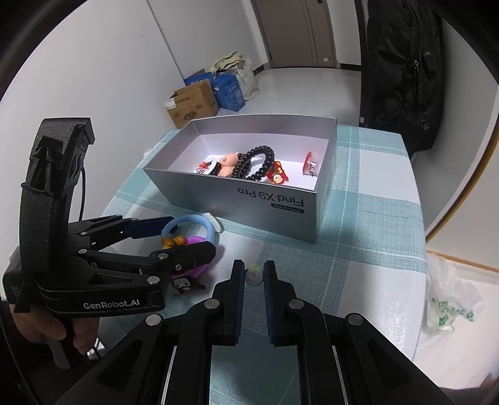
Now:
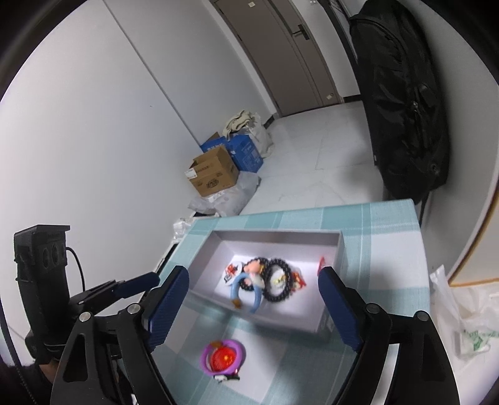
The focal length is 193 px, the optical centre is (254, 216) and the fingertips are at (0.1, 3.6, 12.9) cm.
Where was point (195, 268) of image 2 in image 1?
[166, 154]
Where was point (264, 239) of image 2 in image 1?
[248, 127]
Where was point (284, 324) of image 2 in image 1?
[267, 184]
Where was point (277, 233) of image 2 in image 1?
[264, 119]
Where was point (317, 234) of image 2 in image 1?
[309, 119]
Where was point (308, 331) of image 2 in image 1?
[301, 188]
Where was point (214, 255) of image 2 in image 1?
[188, 148]
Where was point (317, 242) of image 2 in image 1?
[307, 131]
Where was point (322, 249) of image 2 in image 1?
[311, 143]
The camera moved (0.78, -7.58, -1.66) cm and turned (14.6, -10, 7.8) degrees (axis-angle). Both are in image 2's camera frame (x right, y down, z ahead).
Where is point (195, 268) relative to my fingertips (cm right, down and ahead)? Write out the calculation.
Match in image 1: (166, 154)
Lens distortion: too large to triangulate
Depth by eye ~ 24.8 cm
Right of the camera ~ -8.1 cm
Down from the camera ~ 7.1 cm
Offset = (right, down, depth) - fingertips = (-8.1, 7.1, 24.8) - (0.1, 3.6, 12.9) = (-8.2, 3.5, 11.9) cm
Is that point where the fingertips would close? no
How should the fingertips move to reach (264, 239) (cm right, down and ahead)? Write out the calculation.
Match in image 1: (248, 127)
Lens distortion: too large to triangulate
Depth by eye ~ 23.7 cm
Right of the camera = (x - centre x) * depth / focal length = (264 - 254) * 23.7 / 193 = 1.2 cm
Down from the camera = (y - centre y) * depth / focal length = (239 - 216) * 23.7 / 193 = 2.8 cm
Offset = (right, down, depth) - fingertips = (1.2, 2.8, 23.7) - (0.1, 3.6, 12.9) = (1.1, -0.8, 10.8) cm
Is that point where the fingertips would close? no
